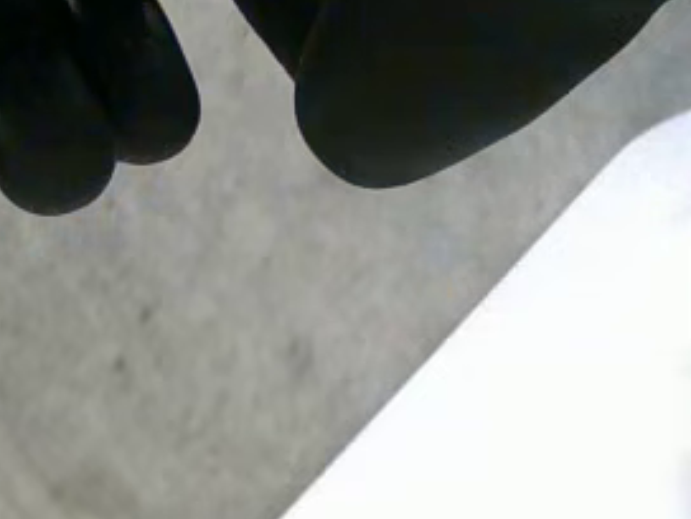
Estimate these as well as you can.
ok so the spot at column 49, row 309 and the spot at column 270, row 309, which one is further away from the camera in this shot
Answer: spot at column 270, row 309
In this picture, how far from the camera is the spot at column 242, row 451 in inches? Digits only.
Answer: 27.1
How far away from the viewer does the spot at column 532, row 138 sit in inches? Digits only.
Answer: 35.7
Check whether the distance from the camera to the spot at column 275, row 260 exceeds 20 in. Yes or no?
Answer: yes
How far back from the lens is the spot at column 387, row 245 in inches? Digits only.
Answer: 31.3
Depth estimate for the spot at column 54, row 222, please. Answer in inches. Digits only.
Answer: 25.0
